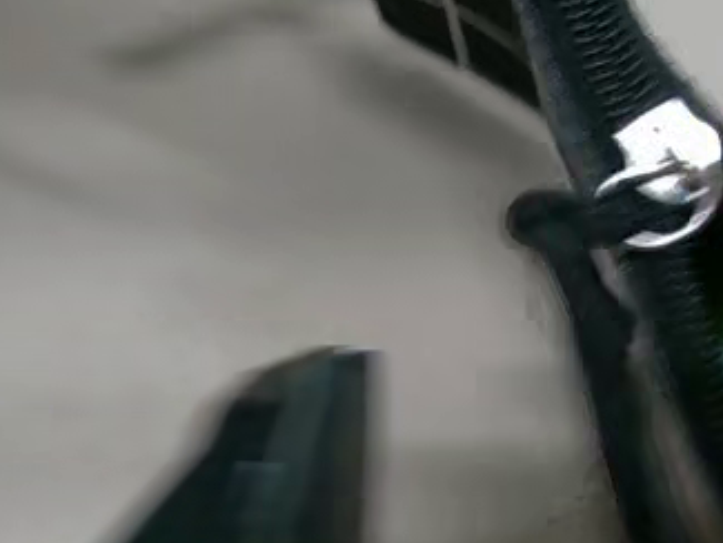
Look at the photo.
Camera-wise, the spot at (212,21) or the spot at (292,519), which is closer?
The spot at (292,519), I think.

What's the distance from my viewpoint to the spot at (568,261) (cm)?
Somewhere near 11.0 centimetres.

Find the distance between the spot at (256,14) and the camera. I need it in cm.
Approximately 23.4 centimetres.

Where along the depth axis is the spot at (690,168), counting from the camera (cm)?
10.8 centimetres.

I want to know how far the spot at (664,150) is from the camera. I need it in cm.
Depth: 10.9 centimetres.

